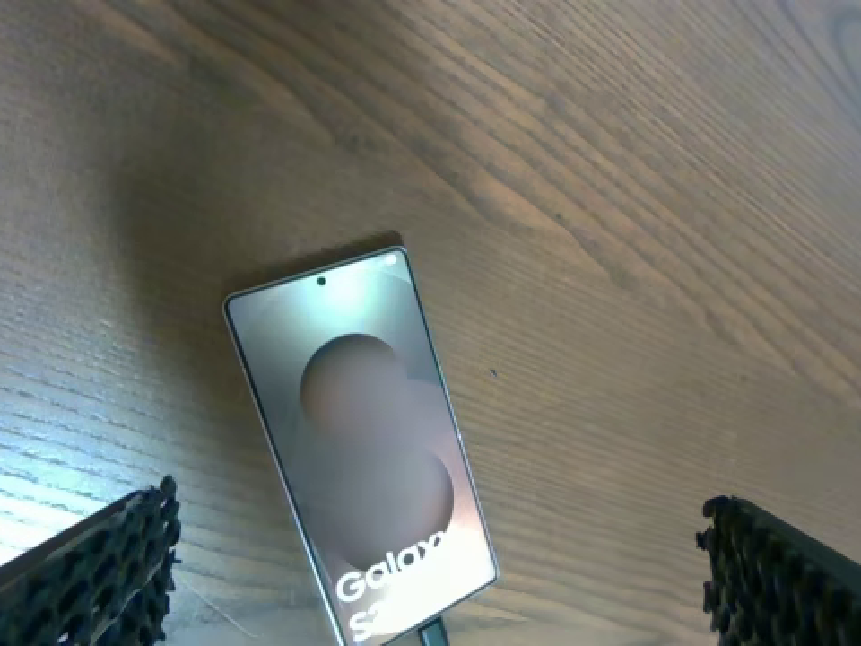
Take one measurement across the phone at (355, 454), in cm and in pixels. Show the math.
True size ≈ 7.8 cm
Opposite edges: (281, 477), (456, 425)
Apparent size = sqrt((456 - 281)^2 + (477 - 425)^2) = 183 px
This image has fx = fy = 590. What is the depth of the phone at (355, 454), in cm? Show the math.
Depth = focal length * true size / apparent size = 590 * 7.8 / 183 = 25.1 cm
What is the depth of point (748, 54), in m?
0.366
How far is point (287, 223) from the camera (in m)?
0.234
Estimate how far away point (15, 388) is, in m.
0.193
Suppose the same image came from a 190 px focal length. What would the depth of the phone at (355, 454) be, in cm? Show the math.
Depth = focal length * true size / apparent size = 190 * 7.8 / 183 = 8.1 cm
